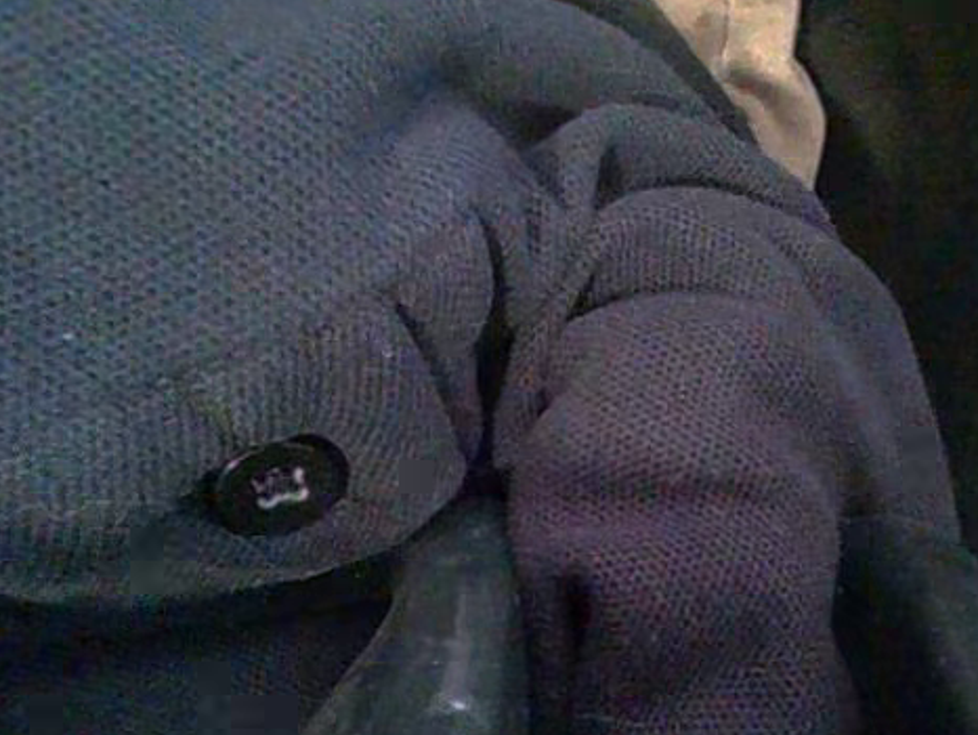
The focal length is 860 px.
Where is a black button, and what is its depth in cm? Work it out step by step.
Pixel: (275, 484)
Edges: (214, 520), (345, 457)
Size in the image = √((345 − 214)² + (520 − 457)²) = 145 px
Physical size ≈ 1.2 cm
Distance = focal length × physical size ÷ size in the image = 860 × 1.2 ÷ 145 = 7.1 cm
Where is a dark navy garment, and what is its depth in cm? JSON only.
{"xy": [685, 547], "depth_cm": 7.4}
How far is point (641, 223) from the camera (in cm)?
9.0
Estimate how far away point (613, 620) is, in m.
0.074
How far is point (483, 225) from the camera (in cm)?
8.2
